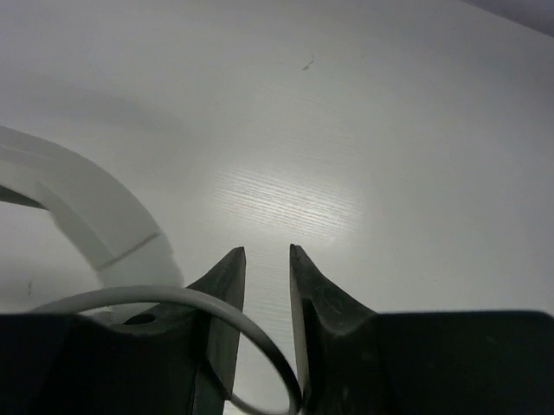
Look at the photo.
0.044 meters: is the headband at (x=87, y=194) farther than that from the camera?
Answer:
yes
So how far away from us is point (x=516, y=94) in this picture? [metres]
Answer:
about 0.494 meters
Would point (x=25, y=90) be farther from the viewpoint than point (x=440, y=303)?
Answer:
no
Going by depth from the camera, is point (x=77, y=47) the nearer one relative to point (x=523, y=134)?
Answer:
yes
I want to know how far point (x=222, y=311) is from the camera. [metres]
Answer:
about 0.094 meters
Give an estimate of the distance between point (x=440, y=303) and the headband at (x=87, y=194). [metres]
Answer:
about 0.410 meters
